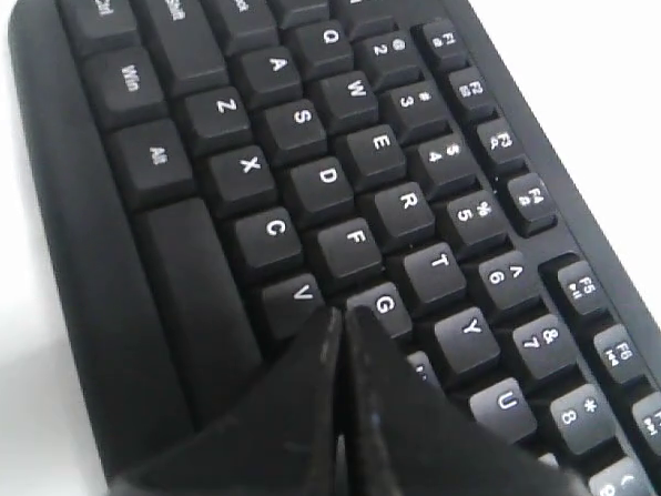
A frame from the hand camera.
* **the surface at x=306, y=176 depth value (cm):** 14.7
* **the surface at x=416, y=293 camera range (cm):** 14.2
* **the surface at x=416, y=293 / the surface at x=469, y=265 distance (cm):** 1.9
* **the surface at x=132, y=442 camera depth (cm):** 12.4
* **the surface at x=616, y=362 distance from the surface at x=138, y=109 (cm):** 14.3
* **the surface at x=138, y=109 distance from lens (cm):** 14.5
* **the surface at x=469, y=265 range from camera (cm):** 15.0
